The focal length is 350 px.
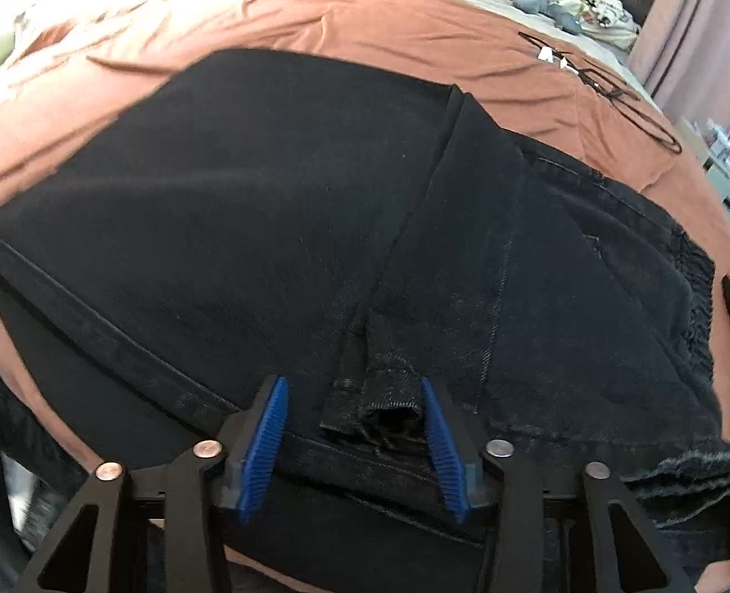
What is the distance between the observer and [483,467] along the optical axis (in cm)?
7.6

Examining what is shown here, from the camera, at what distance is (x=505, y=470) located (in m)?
0.072

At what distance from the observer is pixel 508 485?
0.220 ft

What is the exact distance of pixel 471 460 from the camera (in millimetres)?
79

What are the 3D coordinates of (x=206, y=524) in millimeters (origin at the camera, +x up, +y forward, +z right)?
(-45, 55, -31)

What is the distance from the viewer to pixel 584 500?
61mm

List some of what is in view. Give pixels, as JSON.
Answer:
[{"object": "hem", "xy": [385, 400]}]

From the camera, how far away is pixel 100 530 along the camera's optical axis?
0.149 feet

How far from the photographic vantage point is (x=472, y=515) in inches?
2.58

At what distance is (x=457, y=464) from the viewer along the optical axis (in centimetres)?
7.9

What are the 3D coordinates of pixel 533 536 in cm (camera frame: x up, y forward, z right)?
(-4.6, 5.2, 3.3)
